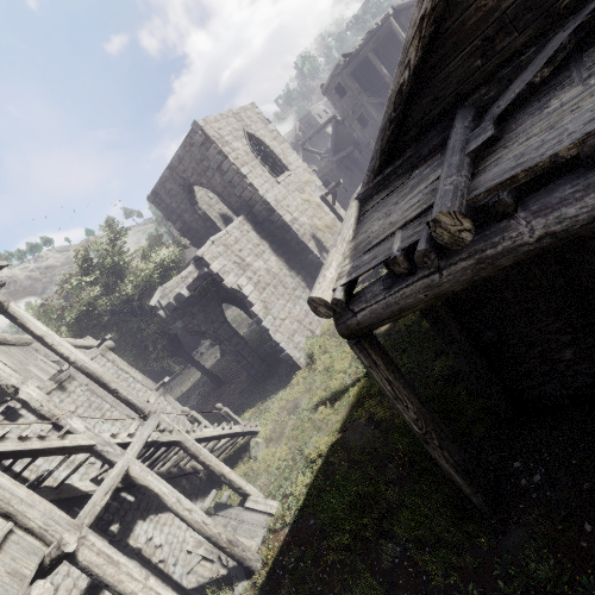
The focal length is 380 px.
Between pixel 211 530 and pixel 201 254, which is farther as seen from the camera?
pixel 201 254

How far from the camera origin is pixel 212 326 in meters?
19.3

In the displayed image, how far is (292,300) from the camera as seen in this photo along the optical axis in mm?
19224

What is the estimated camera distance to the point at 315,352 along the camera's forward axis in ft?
56.3

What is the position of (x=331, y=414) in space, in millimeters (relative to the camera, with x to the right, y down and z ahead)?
(1209, 4103, 13032)

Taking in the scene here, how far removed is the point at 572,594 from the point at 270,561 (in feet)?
22.7

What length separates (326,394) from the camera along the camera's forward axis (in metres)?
14.4

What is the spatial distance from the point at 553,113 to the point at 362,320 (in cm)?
293

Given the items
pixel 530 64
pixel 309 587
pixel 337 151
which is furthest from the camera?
pixel 337 151

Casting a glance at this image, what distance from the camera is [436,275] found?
406cm

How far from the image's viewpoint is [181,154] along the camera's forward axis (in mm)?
20035

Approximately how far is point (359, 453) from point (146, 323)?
1460cm

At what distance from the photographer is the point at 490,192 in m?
3.51

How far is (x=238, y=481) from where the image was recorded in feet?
38.3

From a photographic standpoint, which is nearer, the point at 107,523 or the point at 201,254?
the point at 107,523

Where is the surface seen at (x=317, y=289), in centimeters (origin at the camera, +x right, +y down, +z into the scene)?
(29, -10, 537)

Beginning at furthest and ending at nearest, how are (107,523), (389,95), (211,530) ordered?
(107,523), (211,530), (389,95)

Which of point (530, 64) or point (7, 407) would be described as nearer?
point (530, 64)

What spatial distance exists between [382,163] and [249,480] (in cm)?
1199

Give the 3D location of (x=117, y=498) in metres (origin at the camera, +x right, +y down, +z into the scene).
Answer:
(-5.09, 5.70, 10.74)

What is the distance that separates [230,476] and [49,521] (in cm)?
575

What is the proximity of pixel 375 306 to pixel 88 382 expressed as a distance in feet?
40.7

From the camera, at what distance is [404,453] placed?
29.0 feet
